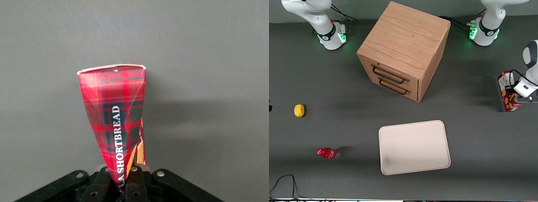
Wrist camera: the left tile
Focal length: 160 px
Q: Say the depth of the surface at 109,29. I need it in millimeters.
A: 212
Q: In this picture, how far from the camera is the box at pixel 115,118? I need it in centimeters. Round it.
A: 10
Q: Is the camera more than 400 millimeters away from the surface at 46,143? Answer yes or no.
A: No.
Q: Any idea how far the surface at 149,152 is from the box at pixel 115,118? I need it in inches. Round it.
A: 7
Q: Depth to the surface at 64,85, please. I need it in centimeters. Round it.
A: 23
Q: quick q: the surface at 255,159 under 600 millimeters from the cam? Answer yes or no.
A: Yes.
